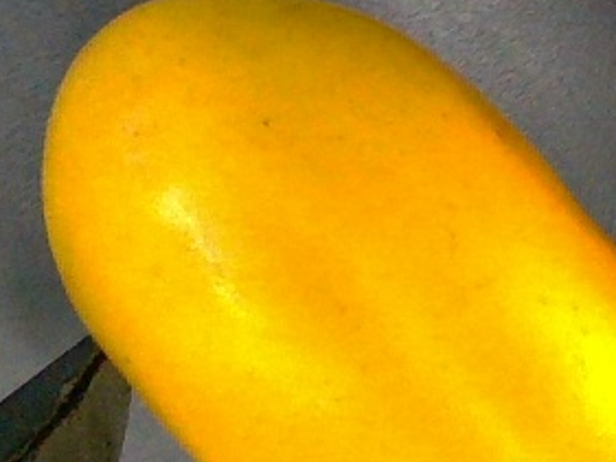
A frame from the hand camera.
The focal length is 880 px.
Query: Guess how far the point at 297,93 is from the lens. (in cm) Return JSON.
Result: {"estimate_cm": 8.4}
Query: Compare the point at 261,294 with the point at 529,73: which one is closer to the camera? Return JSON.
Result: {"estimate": "point at 261,294"}
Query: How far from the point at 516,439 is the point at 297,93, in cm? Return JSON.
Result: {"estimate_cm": 3.9}
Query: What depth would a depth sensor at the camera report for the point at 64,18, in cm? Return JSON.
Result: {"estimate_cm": 12.8}
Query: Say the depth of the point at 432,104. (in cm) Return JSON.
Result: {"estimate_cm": 8.9}
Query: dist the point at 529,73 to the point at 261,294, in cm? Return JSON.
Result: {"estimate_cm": 6.9}
